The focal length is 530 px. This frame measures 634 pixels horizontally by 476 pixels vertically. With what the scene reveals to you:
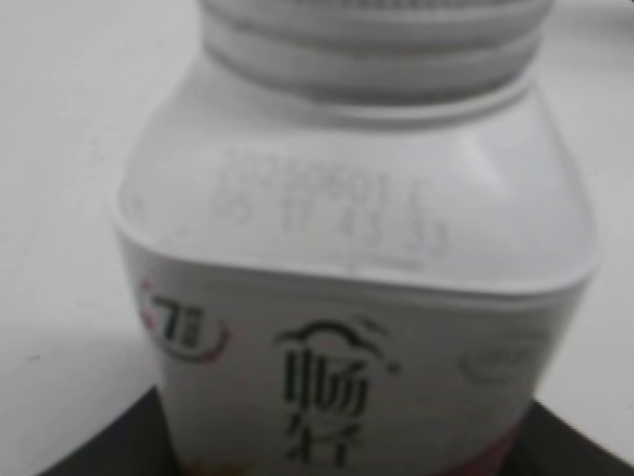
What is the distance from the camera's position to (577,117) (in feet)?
0.855

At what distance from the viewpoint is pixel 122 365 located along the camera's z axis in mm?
141

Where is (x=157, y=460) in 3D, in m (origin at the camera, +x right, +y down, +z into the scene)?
(-0.022, 0.030, 0.075)

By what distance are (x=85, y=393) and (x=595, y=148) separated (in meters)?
0.223

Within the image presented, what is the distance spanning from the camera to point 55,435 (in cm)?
12.6

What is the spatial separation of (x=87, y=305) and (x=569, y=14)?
0.362m

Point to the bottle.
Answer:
(352, 284)

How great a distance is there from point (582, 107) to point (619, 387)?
6.81 inches

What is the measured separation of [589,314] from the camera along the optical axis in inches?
6.32

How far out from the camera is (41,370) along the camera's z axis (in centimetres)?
13.9

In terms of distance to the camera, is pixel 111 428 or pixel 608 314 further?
pixel 608 314

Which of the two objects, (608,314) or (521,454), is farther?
(608,314)

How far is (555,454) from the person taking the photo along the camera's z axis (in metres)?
0.074

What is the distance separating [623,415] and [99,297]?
0.469 ft

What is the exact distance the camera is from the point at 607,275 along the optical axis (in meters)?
0.175

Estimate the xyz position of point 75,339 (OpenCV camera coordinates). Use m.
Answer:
(-0.065, 0.027, 0.146)

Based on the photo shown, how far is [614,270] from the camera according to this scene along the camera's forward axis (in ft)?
0.579
